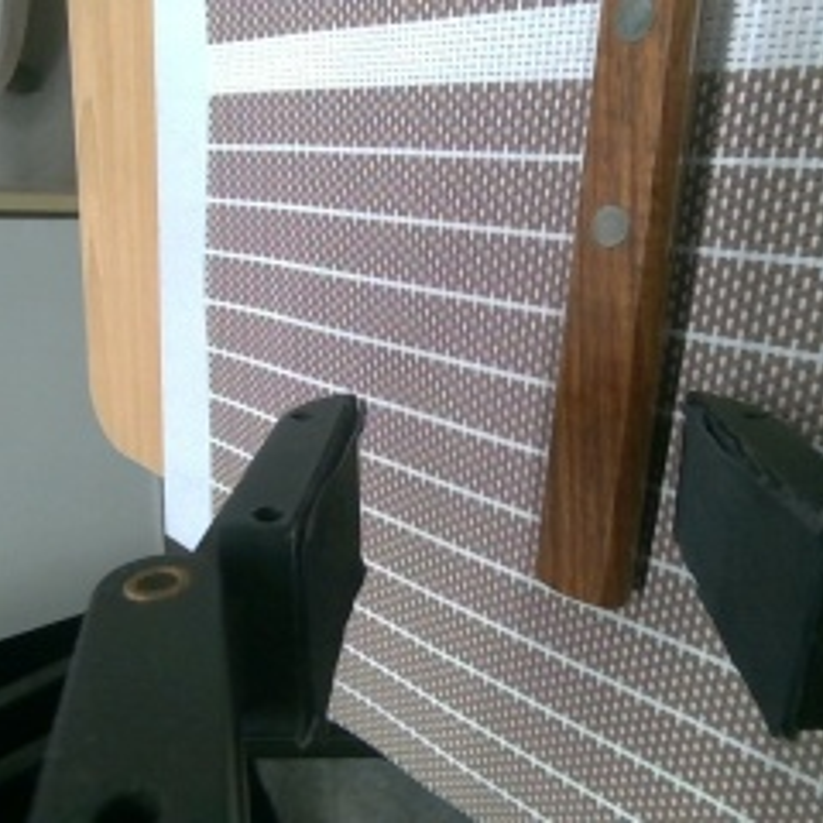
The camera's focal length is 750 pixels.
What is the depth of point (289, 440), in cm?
9.2
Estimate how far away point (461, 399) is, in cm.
14.7
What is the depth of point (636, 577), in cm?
12.7
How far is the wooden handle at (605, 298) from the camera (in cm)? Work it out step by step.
True size ≈ 1.5 cm
Endpoints: (568, 295), (667, 305)
Size in the image = √((667 - 568)² + (305 - 295)²) = 100 px
Distance from the camera = focal length · true size / size in the image = 750 · 1.5 / 100 = 11.2 cm
